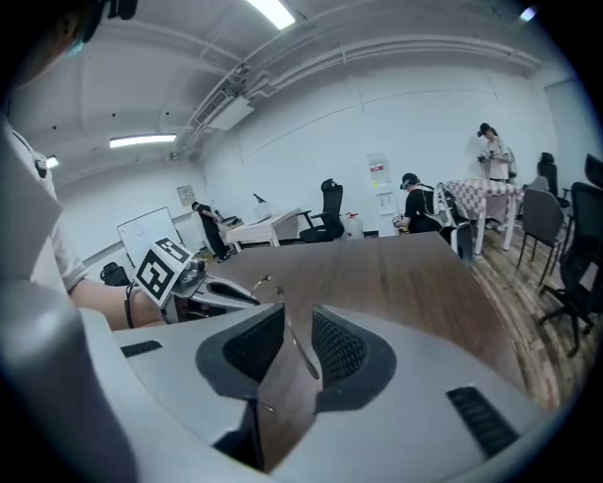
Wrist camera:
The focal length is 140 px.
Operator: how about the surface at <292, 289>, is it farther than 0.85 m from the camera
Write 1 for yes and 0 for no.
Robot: 0
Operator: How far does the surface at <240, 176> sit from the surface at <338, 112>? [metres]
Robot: 2.319 m
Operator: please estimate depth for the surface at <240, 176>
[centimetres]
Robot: 293.6 cm
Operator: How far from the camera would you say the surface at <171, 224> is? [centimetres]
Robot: 251.6 cm
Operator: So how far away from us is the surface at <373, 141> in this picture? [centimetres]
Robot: 166.6 cm
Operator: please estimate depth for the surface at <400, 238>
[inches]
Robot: 21.0 in
